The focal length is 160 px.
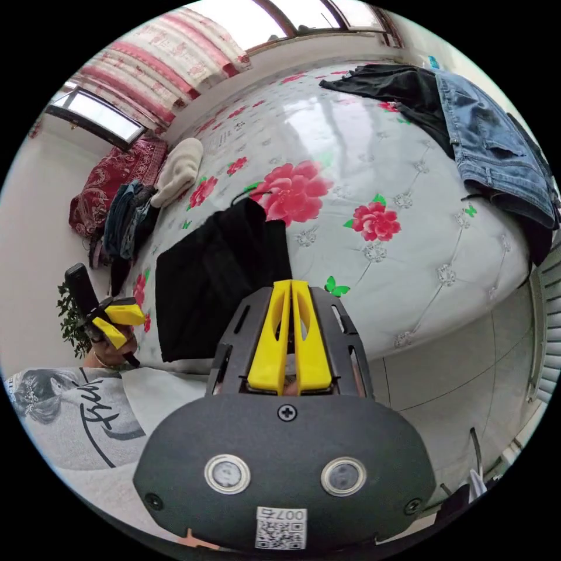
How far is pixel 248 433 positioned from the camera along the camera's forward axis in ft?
0.126

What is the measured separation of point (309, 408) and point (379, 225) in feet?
0.923

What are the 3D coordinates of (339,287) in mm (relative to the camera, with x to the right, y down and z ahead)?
(94, 2, 246)

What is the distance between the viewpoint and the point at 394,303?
8.03 inches

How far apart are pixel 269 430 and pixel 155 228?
3.133ft

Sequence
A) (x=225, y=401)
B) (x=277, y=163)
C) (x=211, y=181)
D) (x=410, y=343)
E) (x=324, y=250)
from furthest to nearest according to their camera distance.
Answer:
(x=211, y=181) > (x=277, y=163) > (x=324, y=250) > (x=410, y=343) > (x=225, y=401)

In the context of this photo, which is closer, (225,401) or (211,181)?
(225,401)

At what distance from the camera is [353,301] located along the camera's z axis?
0.760 feet

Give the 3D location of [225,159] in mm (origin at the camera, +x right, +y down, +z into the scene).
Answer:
(-211, -494, 512)

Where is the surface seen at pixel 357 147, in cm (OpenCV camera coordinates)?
(18.2, -32.2, 27.8)

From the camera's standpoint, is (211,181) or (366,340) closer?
(366,340)

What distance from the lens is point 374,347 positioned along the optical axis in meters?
0.208

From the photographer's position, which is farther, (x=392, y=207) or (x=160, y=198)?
(x=160, y=198)

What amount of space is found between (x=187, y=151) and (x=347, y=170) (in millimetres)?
703

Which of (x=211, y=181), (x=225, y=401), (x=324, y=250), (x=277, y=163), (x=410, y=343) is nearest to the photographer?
(x=225, y=401)

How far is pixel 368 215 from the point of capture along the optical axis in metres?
0.244

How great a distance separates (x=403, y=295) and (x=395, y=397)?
3.303 feet

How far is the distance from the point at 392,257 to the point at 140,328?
87.3 centimetres

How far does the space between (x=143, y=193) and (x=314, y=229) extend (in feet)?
2.891

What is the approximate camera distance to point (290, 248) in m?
0.298

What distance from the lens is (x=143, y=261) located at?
65.6 cm

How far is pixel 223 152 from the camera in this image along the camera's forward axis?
542mm

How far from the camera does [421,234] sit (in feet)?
0.652
